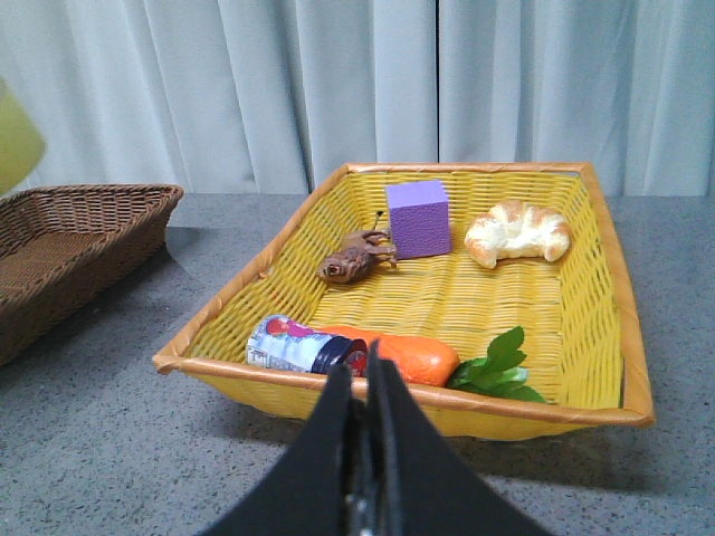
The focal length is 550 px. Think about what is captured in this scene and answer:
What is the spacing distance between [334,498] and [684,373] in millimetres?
411

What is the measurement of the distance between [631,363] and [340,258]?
0.277m

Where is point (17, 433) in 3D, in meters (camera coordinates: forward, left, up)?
(0.397, 0.241, -0.128)

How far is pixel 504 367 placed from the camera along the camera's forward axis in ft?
1.132

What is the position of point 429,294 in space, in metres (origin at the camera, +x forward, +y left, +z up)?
(0.514, -0.071, -0.037)

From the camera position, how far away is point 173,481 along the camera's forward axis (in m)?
0.344

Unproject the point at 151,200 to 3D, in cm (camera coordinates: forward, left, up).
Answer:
(68.0, 24.9, 6.7)

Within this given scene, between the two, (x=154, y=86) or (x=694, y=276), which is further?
(x=154, y=86)

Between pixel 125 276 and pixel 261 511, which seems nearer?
pixel 261 511

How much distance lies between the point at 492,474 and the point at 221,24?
0.662m

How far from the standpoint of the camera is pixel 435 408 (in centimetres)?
30.5

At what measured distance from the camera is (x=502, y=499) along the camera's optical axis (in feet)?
0.222

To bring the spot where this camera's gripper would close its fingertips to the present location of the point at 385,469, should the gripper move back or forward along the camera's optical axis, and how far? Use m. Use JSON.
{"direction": "back", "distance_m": 0.040}

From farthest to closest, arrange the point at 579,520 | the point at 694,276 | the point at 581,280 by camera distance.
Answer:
the point at 694,276
the point at 581,280
the point at 579,520

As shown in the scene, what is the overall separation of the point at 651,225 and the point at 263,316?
458 millimetres

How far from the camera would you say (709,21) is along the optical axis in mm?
606

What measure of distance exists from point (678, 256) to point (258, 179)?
0.560 m

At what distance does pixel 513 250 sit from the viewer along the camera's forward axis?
531mm

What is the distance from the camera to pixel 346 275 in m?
0.518

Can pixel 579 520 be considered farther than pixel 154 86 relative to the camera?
No

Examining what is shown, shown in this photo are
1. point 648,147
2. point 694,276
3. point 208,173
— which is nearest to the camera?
point 694,276

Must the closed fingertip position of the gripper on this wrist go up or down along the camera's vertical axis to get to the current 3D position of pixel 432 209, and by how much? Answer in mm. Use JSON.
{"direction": "up", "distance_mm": 77}

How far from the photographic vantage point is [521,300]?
48.7cm

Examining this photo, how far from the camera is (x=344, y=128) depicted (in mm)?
778

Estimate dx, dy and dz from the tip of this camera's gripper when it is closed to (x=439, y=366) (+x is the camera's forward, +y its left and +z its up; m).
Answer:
(0.240, -0.052, -0.040)

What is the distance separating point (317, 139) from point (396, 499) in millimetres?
747

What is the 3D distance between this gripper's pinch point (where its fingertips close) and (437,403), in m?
0.195
